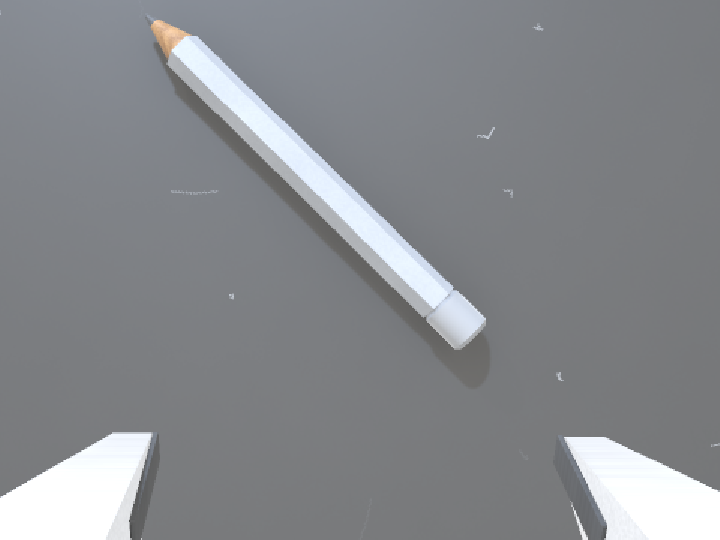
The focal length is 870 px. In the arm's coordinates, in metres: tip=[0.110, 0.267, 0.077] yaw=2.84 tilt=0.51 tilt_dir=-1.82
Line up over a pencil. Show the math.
Pencil: at (320, 186)
Spot straight below the gripper: (342, 414)
Error right in the picture ≈ -0.006 m
Error up in the picture ≈ 0.056 m
Picture right, in the arm's axes = (cos(yaw), sin(yaw)) = (cos(2.84), sin(2.84)) = (-0.955, 0.297)
Picture up, in the arm's axes = (-sin(yaw), cos(yaw)) = (-0.297, -0.955)
Move = error right × picture right + error up × picture up = -0.006 × (-0.955, 0.297) + 0.056 × (-0.297, -0.955) = (-0.011, -0.055) m
Goal = tip + move = (0.110, 0.267) + (-0.011, -0.055) = (0.099, 0.212) m
Distance to move = √((-0.011)² + (-0.055)²) = 0.056 m
Already lined up (within 0.02 m)? 0.056 ≥ 0.02, so no
